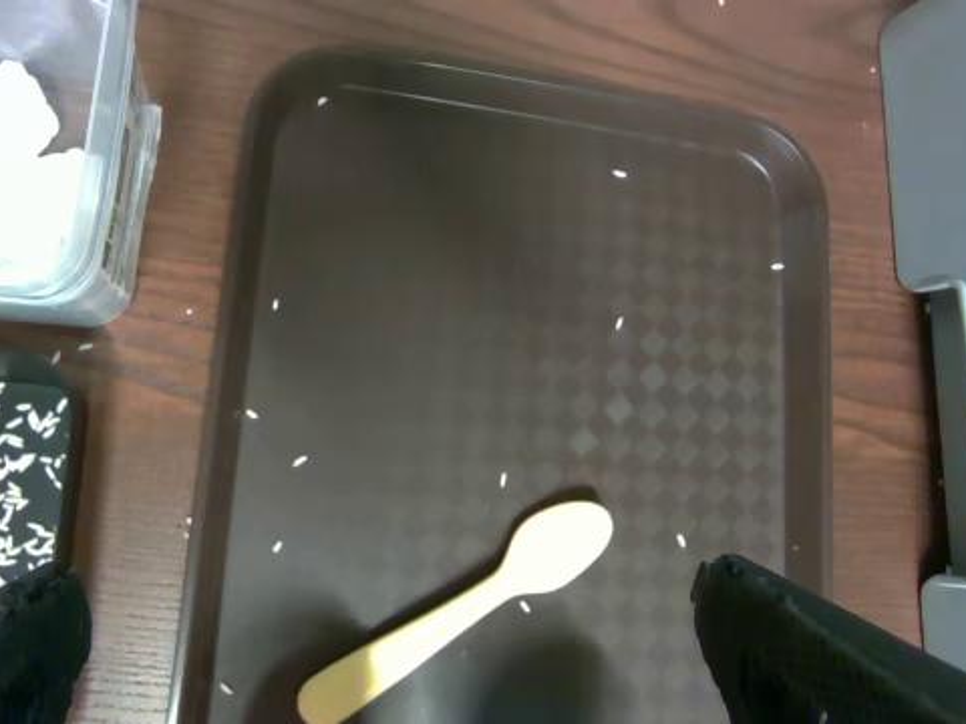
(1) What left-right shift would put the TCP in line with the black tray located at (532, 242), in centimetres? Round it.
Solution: right: 7 centimetres
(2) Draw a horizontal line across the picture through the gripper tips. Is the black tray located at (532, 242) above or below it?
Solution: above
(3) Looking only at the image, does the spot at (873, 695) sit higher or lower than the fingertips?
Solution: lower
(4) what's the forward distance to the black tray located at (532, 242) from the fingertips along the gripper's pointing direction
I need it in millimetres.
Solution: 249 millimetres
